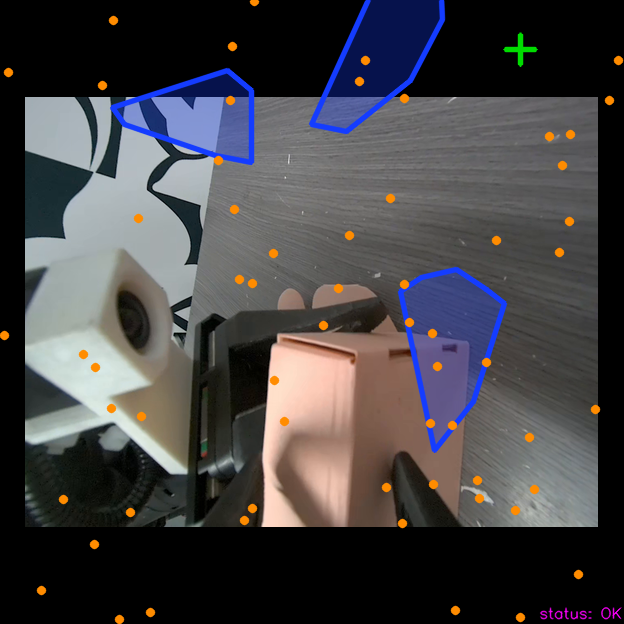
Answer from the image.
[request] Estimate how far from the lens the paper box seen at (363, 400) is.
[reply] around 8.3 centimetres
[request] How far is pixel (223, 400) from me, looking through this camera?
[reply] around 13.0 centimetres
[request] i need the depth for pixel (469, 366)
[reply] around 14.7 centimetres
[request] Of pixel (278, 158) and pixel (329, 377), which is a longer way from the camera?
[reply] pixel (278, 158)
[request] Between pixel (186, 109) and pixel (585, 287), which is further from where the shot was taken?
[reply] pixel (186, 109)
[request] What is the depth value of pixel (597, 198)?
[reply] around 10.9 centimetres
